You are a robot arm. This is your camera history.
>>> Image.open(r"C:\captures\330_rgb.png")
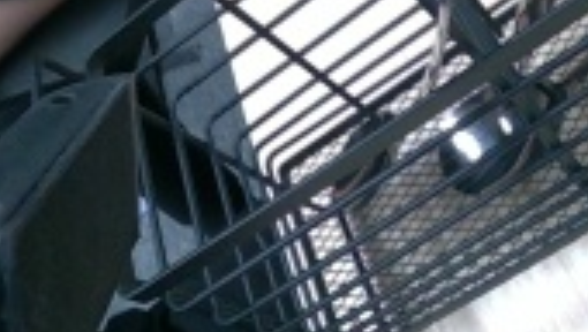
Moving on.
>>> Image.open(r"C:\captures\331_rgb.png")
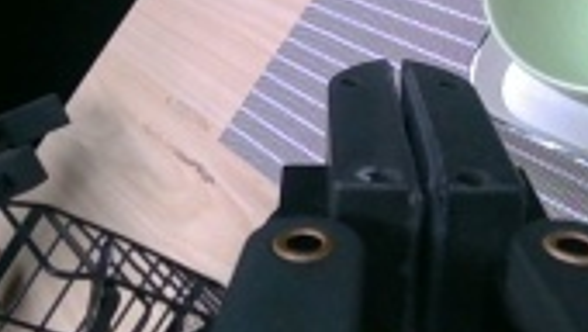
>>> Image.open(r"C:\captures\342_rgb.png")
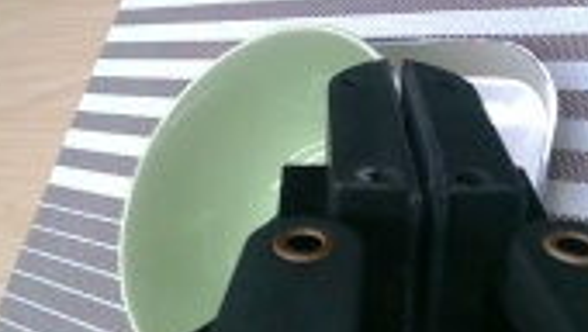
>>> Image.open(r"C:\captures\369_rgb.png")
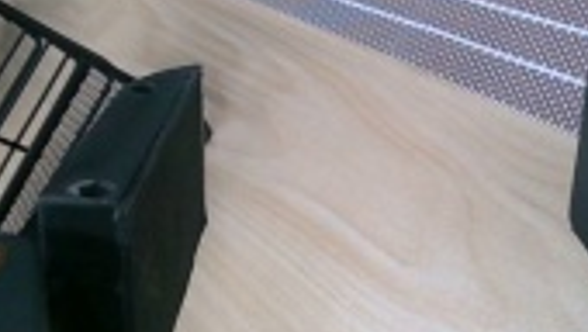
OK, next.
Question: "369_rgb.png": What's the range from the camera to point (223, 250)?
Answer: That's 26.3 cm.

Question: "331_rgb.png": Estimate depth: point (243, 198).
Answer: It's 42.8 cm away.

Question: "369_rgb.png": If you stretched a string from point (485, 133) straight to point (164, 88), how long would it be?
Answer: approx 12.4 cm

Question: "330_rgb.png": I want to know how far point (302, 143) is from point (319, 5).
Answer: Close to 7.3 cm.

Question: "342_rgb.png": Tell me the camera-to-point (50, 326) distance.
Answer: Approximately 39.6 cm.

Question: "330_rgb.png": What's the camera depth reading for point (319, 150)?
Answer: 31.5 cm, roughly.

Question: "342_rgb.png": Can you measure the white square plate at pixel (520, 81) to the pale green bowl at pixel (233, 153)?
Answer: Around 11.2 cm, point to point.

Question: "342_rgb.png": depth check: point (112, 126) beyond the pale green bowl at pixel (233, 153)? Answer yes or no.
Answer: Yes

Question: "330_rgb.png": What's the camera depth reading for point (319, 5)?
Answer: Roughly 35.3 cm from the viewpoint.

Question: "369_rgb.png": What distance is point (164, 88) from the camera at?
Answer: It's 9.5 cm away.

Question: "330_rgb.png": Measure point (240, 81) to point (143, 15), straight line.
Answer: ~15.9 cm

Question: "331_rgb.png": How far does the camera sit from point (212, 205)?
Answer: Estimated at 44.3 cm.

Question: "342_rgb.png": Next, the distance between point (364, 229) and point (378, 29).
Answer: About 26.0 cm.

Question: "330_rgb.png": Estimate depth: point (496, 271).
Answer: It's 23.2 cm away.

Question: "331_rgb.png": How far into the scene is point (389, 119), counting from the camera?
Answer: It's about 9.3 cm away.

